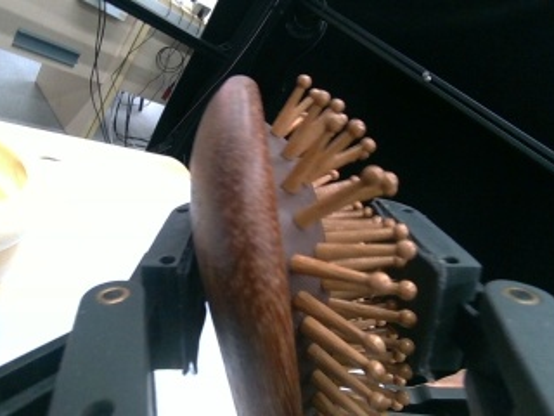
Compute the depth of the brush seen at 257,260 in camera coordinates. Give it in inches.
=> 2.5 in
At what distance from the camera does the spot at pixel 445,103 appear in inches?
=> 42.9 in
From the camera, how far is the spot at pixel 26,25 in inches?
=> 45.8 in
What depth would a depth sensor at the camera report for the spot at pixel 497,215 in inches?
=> 40.5 in
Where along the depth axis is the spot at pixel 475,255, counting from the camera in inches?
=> 42.0 in
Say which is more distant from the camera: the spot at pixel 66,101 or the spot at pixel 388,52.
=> the spot at pixel 66,101
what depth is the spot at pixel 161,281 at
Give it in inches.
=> 3.0 in
